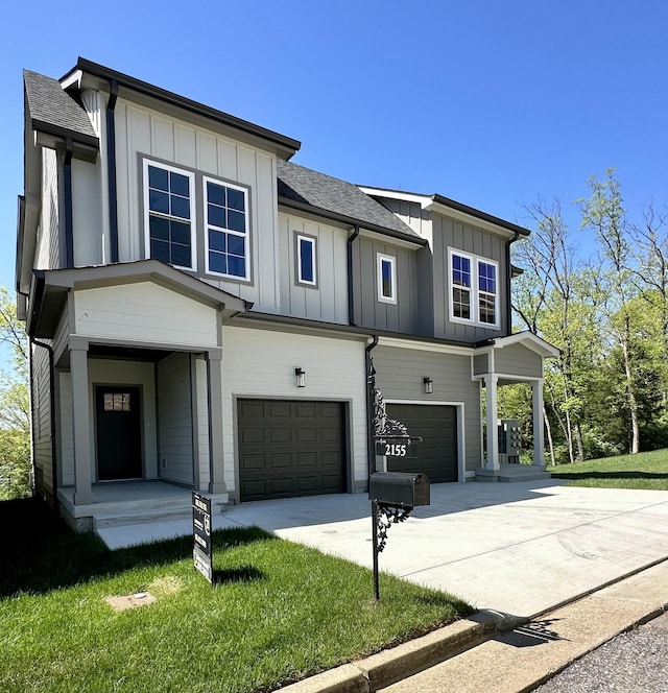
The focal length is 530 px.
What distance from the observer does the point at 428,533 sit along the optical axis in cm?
673

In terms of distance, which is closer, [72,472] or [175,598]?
[175,598]

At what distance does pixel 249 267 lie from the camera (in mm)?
9867

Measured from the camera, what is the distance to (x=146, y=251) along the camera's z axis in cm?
866

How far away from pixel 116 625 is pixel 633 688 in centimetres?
333

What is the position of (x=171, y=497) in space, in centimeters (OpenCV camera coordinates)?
(-242, 225, 788)

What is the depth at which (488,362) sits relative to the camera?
1312 centimetres

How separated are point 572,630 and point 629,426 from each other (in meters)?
24.4

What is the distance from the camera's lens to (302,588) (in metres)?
4.44

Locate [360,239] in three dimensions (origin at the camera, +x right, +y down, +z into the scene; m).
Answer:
(0.62, -2.48, 12.23)

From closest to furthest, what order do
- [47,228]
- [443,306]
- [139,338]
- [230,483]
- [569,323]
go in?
[139,338] < [230,483] < [47,228] < [443,306] < [569,323]

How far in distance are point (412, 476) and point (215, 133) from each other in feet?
26.1

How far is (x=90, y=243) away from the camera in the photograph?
8648 mm

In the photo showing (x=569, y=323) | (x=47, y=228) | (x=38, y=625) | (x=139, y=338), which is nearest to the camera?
(x=38, y=625)

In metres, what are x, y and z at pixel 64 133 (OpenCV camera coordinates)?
(-4.19, -3.31, 8.20)

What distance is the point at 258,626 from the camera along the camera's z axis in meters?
3.64

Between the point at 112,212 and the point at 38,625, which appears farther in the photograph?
the point at 112,212

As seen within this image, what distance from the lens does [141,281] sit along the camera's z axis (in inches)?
299

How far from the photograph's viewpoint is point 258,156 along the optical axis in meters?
10.2

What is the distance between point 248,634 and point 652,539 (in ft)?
18.0

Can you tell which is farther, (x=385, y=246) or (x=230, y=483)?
(x=385, y=246)

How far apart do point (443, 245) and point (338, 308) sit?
11.5ft

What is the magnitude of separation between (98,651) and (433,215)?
461 inches
